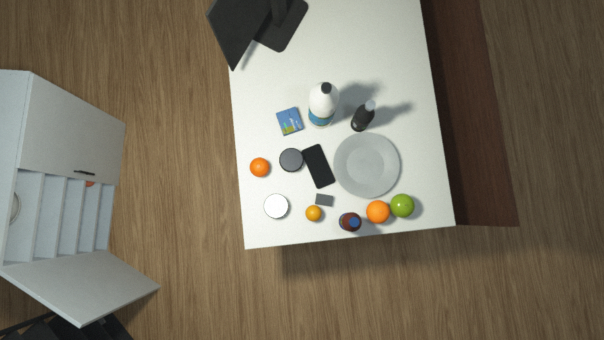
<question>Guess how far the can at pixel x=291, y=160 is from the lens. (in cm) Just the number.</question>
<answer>130</answer>
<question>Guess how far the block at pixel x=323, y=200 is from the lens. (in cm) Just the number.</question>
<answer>129</answer>
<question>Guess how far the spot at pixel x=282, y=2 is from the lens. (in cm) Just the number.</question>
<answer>126</answer>
